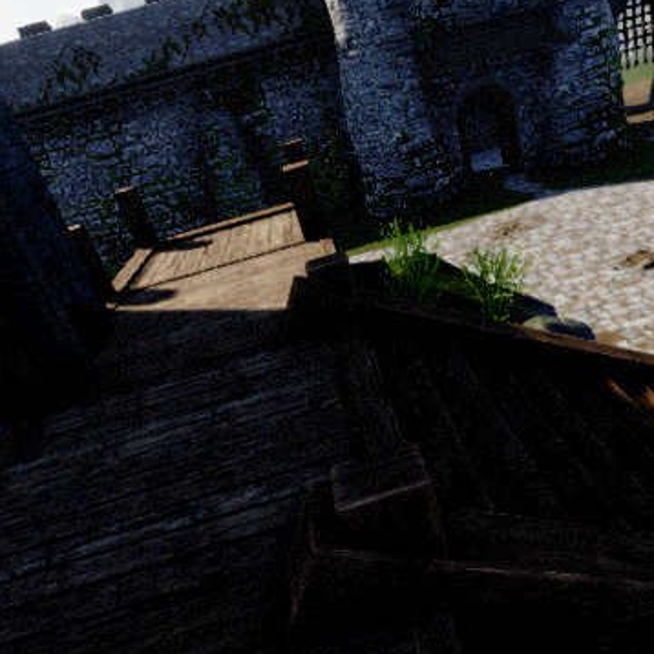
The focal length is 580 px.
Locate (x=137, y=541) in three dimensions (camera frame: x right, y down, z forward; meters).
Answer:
(-1.02, 1.17, 3.27)

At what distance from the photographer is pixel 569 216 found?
18109 millimetres

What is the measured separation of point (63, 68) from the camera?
2576cm

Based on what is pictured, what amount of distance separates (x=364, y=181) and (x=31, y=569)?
24328mm

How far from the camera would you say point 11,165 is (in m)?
5.71

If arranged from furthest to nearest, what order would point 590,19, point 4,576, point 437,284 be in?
point 590,19
point 437,284
point 4,576

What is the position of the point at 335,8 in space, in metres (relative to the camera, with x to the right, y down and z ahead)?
(0.41, -12.31, 22.91)

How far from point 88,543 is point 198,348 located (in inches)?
95.5

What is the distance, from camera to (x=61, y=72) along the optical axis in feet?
84.7

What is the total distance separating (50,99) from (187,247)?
20.1m

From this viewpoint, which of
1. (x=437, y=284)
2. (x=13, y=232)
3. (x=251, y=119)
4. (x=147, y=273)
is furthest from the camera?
(x=251, y=119)

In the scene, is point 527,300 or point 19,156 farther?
point 527,300

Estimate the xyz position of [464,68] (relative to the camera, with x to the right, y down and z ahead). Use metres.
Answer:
(5.82, -10.77, 24.16)

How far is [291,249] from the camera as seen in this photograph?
7819 millimetres

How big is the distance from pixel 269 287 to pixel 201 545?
3879 mm

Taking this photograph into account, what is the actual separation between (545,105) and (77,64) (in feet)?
65.3

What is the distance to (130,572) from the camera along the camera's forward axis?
307cm

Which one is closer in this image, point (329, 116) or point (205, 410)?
point (205, 410)

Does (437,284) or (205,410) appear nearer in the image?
(205,410)

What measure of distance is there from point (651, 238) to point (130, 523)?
50.5 feet

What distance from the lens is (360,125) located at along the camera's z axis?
24.3 metres

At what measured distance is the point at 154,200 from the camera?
93.5 feet

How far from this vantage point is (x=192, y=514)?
3326mm
